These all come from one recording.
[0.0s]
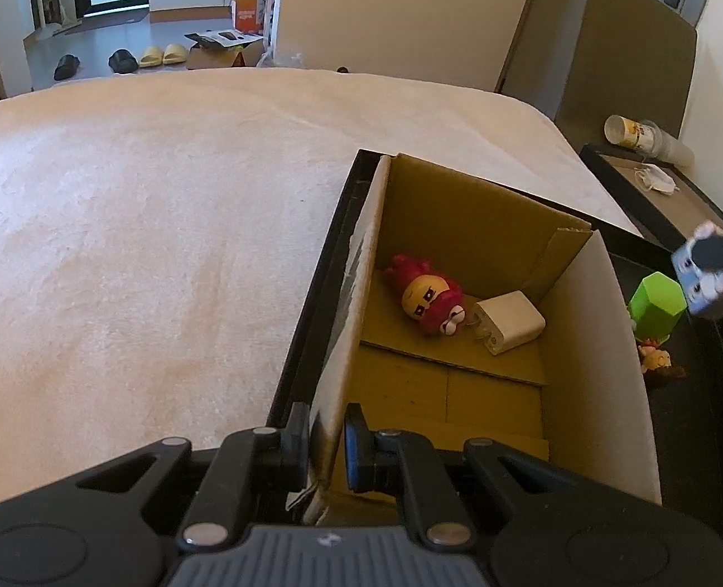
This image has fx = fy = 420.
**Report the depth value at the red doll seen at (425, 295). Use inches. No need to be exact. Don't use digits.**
Ten inches.

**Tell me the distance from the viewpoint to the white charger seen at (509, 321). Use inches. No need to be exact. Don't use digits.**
Ten inches.

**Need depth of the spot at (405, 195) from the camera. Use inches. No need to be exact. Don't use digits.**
Ten inches.

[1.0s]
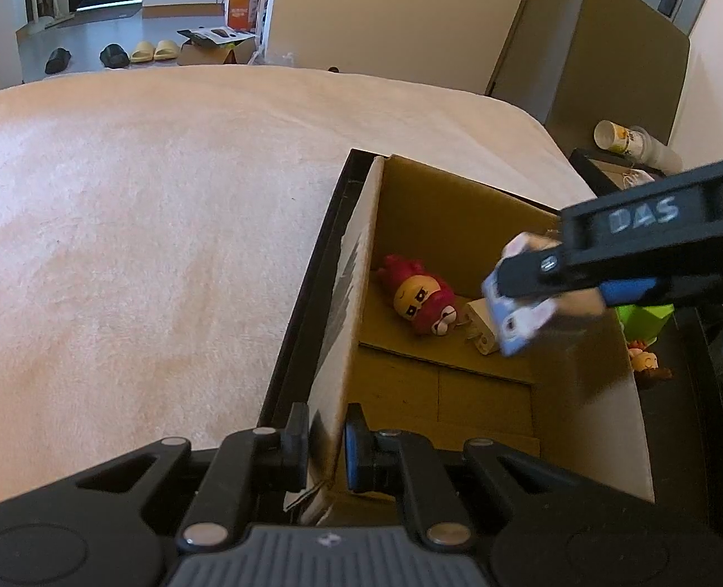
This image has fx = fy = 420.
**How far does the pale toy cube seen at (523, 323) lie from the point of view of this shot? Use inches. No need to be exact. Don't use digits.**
Six inches.

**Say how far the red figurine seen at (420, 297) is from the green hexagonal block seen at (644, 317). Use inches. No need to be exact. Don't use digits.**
Nine inches.

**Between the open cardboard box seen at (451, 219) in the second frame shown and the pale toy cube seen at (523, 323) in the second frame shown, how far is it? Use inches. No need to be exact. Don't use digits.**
Five inches.

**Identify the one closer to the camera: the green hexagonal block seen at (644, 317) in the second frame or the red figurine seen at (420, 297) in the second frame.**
The red figurine.

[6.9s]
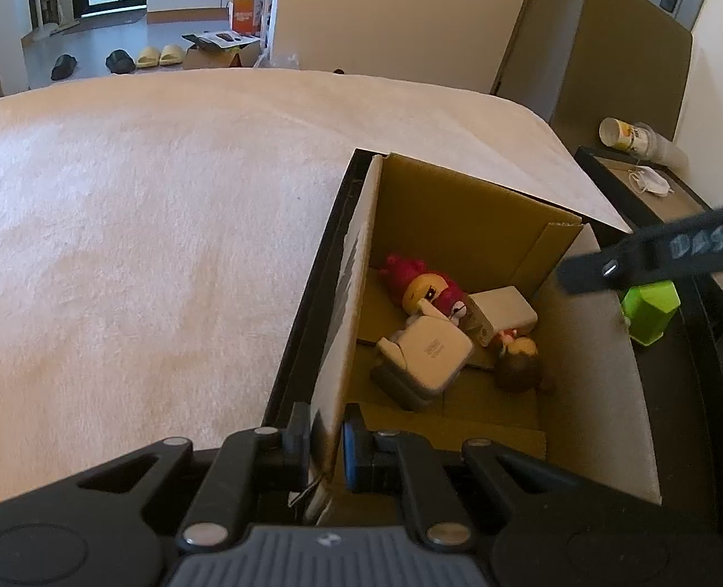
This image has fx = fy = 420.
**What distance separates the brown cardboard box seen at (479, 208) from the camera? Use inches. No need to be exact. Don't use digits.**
Ten inches.

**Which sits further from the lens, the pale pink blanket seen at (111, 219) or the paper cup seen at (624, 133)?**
The paper cup.

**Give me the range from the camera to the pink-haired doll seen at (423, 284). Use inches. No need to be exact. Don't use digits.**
Ten inches.

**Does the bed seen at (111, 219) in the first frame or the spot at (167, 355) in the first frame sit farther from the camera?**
The bed seen at (111, 219) in the first frame.

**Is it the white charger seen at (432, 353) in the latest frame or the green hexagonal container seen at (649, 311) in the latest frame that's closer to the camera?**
The white charger.

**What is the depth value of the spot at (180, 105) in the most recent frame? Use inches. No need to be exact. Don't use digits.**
Seventeen inches.

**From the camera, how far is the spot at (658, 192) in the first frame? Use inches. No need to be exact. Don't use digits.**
Twenty-four inches.

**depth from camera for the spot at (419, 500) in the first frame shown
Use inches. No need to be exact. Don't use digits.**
Three inches.

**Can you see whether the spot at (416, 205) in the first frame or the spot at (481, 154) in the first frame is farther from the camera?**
The spot at (481, 154) in the first frame.

